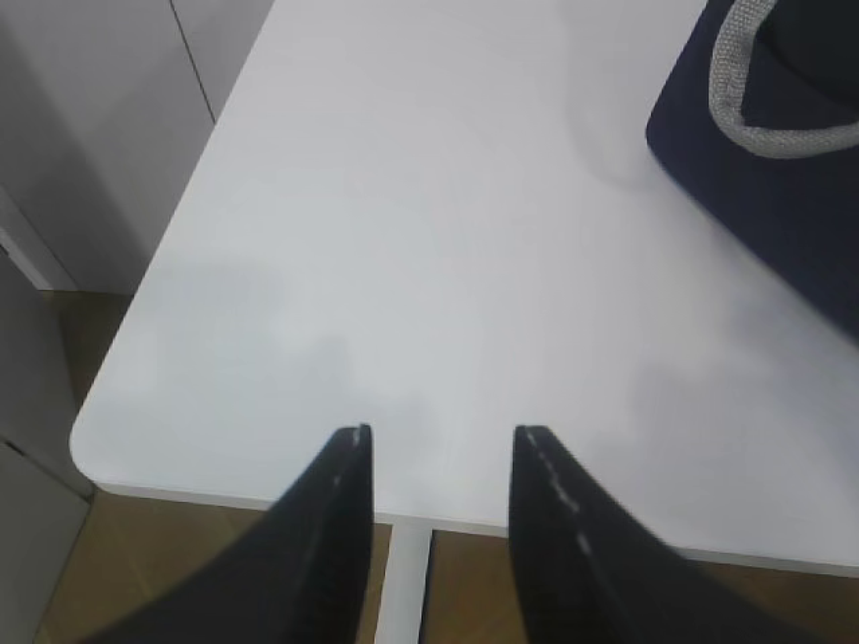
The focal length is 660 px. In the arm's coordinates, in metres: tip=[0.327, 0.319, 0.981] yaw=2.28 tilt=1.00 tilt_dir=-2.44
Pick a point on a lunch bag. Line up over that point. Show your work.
Lunch bag: at (792, 176)
Going straight down, the gripper lands: below the picture
Error right in the picture ≈ 0.177 m
Error up in the picture ≈ 0.202 m
Picture right, in the arm's axes = (cos(yaw), sin(yaw)) = (cos(2.28), sin(2.28)) = (-0.651, 0.759)
Picture up, in the arm's axes = (-sin(yaw), cos(yaw)) = (-0.759, -0.651)
Move = error right × picture right + error up × picture up = 0.177 × (-0.651, 0.759) + 0.202 × (-0.759, -0.651) = (-0.269, 0.003) m
Target = tip + move = (0.327, 0.319) + (-0.269, 0.003) = (0.058, 0.322) m
Distance to move = √((-0.269)² + 0.003²) = 0.269 m
Already lined up (within 0.02 m)? 0.269 ≥ 0.02, so no
